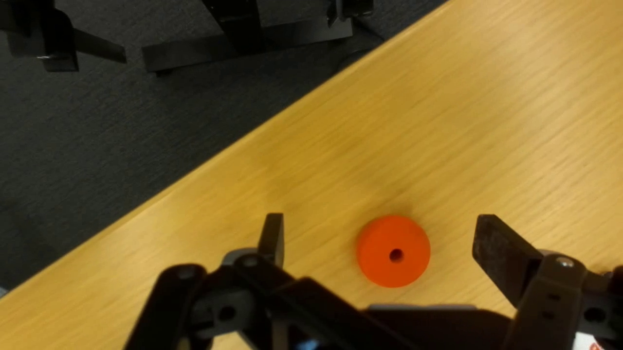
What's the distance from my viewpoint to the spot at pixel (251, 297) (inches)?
approximately 4.3 in
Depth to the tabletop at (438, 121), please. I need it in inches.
approximately 6.9 in
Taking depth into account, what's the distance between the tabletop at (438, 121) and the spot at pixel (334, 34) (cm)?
approximately 99.0 cm
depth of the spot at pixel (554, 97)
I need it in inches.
approximately 7.1 in
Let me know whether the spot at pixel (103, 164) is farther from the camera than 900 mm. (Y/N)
Y
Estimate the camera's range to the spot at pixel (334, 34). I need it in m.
approximately 1.079 m
